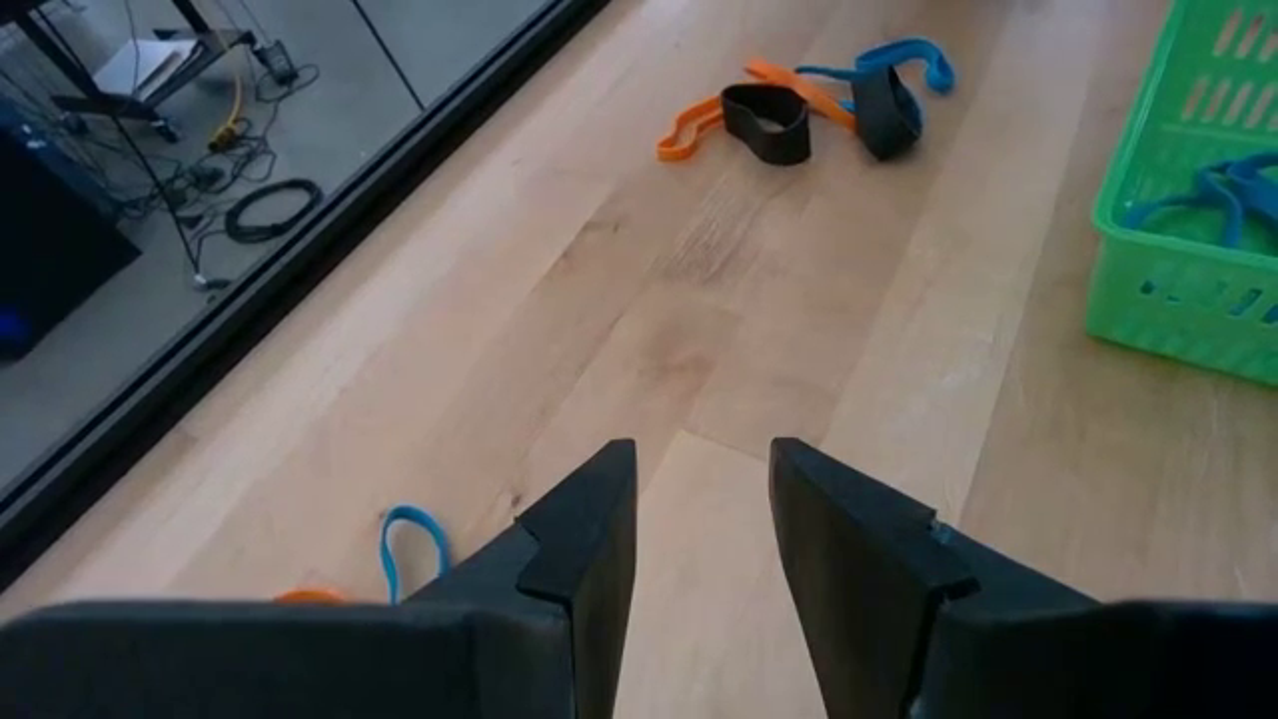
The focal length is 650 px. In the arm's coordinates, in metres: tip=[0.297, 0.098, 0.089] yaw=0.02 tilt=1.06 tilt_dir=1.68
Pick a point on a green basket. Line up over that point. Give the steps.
Green basket: pixel (1199, 200)
Spot straight below the gripper: (740, 653)
Offset right in the image ≈ 0.184 m
Offset up in the image ≈ 0.143 m
Image right, in the arm's axes = (cos(yaw), sin(yaw)) = (cos(0.02), sin(0.02)) = (1.000, 0.020)
Image up, in the arm's axes = (-sin(yaw), cos(yaw)) = (-0.020, 1.000)
Move = offset right · image right + offset up · image up = 0.184 · (1.000, 0.020) + 0.143 · (-0.020, 1.000) = (0.181, 0.147) m
New position = tip + move = (0.297, 0.098) + (0.181, 0.147) = (0.478, 0.245) m
Length of the move = √(0.181² + 0.147²) = 0.233 m
Lined up before moving (within 0.02 m)? 0.233 ≥ 0.02, so no
